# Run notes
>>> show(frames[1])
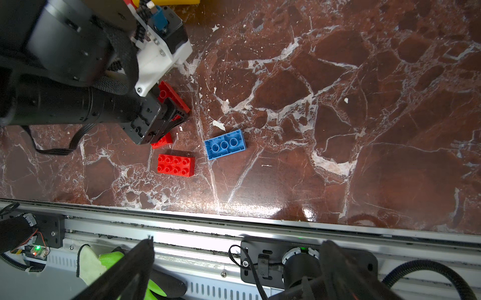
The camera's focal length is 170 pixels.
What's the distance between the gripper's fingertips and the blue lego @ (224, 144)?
The fingertips are 19.7cm from the blue lego @ (224, 144).

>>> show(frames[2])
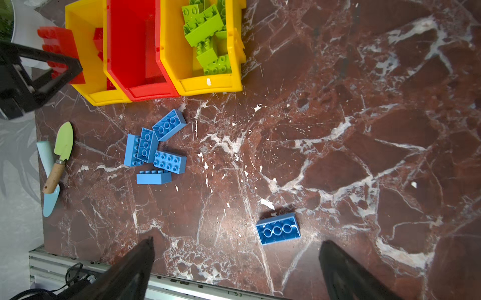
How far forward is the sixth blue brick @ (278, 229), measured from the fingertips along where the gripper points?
13.0cm.

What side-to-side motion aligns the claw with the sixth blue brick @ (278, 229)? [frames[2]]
My estimate is 7.5cm right.

